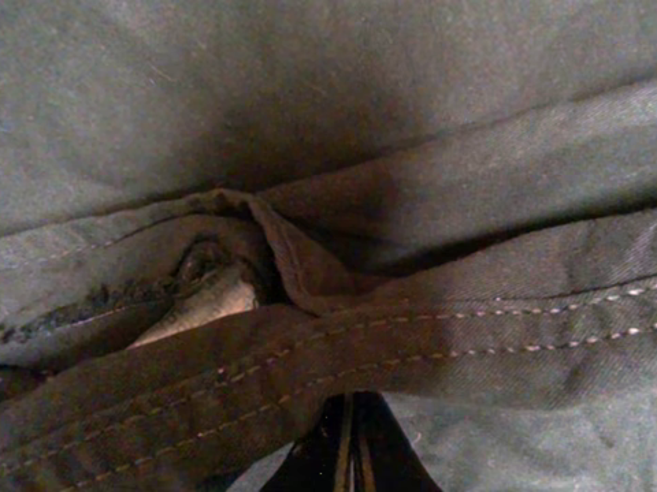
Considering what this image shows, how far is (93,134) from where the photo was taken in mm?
109

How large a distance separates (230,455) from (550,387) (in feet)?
0.242

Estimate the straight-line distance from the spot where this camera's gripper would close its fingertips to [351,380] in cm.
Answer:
0.6

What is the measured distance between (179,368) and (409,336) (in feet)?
0.174

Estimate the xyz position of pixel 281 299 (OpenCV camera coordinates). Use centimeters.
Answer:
(-1.1, 1.3, 11.0)

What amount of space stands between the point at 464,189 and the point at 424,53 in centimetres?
3.2

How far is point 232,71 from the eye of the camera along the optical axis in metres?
0.102

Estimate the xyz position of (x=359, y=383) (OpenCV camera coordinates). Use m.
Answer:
(0.007, 0.031, 0.098)

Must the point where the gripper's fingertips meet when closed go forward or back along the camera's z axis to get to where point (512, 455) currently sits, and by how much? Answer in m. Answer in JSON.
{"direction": "forward", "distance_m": 0.032}

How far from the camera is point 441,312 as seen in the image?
0.319 ft

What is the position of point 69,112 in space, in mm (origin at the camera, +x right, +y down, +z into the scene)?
(-61, -31, 108)

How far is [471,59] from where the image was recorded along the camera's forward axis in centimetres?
9.5

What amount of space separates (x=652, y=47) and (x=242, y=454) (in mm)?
128

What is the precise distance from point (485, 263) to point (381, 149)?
3.6cm

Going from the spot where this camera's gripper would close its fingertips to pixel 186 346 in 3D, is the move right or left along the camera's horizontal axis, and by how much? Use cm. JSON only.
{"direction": "left", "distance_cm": 3.8}

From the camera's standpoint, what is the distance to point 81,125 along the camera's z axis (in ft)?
0.355

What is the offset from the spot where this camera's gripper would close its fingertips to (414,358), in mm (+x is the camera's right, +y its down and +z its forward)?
(14, -9, 3)

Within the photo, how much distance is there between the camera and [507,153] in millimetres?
99

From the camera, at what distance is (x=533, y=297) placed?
0.097 meters

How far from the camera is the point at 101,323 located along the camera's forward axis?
0.396 feet

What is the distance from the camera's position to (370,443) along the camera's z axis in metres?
0.066

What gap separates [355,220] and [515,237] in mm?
40
